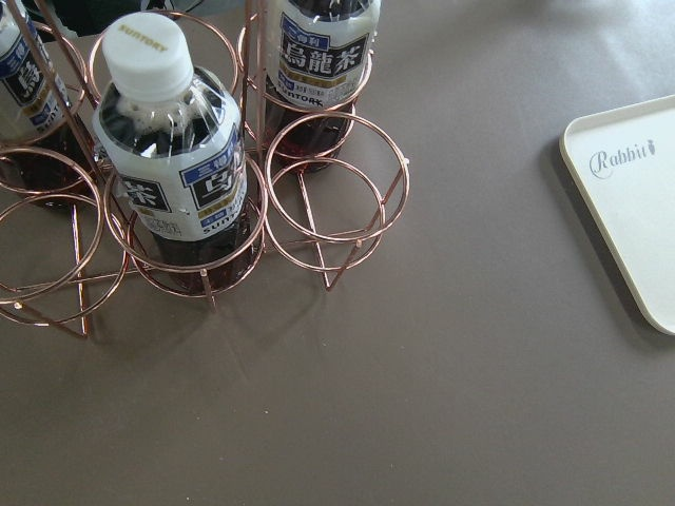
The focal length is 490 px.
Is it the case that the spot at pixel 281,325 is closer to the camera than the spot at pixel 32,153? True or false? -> false
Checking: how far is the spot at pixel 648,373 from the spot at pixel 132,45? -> 452 mm
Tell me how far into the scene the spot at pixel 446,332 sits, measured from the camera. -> 396 mm
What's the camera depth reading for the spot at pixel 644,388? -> 412 mm
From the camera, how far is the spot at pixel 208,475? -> 332 mm
